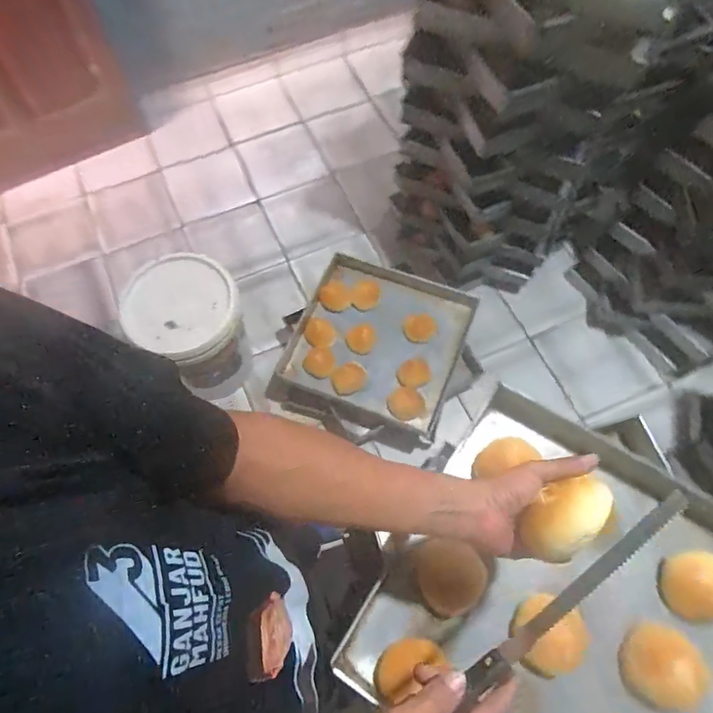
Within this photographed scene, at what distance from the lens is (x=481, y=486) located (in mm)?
509

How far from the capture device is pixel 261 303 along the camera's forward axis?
5.611ft

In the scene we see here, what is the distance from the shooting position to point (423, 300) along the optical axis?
5.276ft

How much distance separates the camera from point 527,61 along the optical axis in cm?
108.0

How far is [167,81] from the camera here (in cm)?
215.7

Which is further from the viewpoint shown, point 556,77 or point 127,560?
point 556,77

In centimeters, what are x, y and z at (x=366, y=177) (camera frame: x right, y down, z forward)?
(3.2, -66.7, 191.7)

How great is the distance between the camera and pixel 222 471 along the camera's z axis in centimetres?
37.7

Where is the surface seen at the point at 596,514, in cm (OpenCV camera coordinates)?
(21.4, 14.2, 45.3)

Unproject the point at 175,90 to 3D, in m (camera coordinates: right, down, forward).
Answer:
(-0.797, -1.163, 2.211)

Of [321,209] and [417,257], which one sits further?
[321,209]

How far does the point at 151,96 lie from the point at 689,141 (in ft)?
6.560

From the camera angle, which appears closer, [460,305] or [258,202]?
[460,305]

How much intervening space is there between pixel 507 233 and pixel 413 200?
0.323 m

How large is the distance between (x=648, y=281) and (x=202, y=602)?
165.2cm

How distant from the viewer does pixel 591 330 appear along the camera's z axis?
5.609ft

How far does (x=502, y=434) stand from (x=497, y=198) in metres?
0.841

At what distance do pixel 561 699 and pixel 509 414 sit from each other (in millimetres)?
421

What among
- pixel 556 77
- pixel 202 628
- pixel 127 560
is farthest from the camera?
pixel 556 77

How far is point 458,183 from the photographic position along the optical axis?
1456mm

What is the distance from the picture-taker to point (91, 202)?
6.492 ft

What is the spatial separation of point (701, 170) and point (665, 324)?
1.443 ft

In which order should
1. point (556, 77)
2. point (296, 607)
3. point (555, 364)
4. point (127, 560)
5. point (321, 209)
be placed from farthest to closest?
point (321, 209) > point (555, 364) > point (556, 77) > point (296, 607) > point (127, 560)
